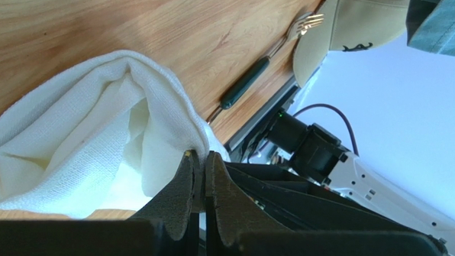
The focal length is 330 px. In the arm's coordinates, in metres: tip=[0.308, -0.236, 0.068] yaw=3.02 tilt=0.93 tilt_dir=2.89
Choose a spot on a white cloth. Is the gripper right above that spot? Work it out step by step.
White cloth: pixel (107, 125)
Spot straight below the gripper: (165, 131)
Gap right in the image ≈ -0.019 m
Gap up in the image ≈ 0.017 m
Image right, in the arm's axes = (cos(yaw), sin(yaw)) = (cos(3.02), sin(3.02)) = (-0.993, 0.121)
Image up, in the arm's axes = (-sin(yaw), cos(yaw)) = (-0.121, -0.993)
Move = gap right × image right + gap up × image up = -0.019 × (-0.993, 0.121) + 0.017 × (-0.121, -0.993) = (0.017, -0.019) m
Target = tip + move = (0.308, -0.236) + (0.017, -0.019) = (0.325, -0.255) m
Length of the move = √(0.017² + (-0.019)²) = 0.025 m
Lined up (within 0.02 m)? 0.025 ≥ 0.02, so no
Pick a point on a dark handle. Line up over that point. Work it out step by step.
Dark handle: pixel (240, 86)
Spot straight below the gripper: (165, 131)
Gap right in the image ≈ 0.139 m
Gap up in the image ≈ -0.129 m, ignoring height (the point only appears above the landing spot because of the viewpoint)
Image right, in the arm's axes = (cos(yaw), sin(yaw)) = (cos(3.02), sin(3.02)) = (-0.993, 0.121)
Image up, in the arm's axes = (-sin(yaw), cos(yaw)) = (-0.121, -0.993)
Move = gap right × image right + gap up × image up = 0.139 × (-0.993, 0.121) + (-0.129) × (-0.121, -0.993) = (-0.122, 0.145) m
Target = tip + move = (0.308, -0.236) + (-0.122, 0.145) = (0.186, -0.091) m
Length of the move = √((-0.122)² + 0.145²) = 0.189 m
Lined up already (within 0.02 m)? 0.189 ≥ 0.02, so no
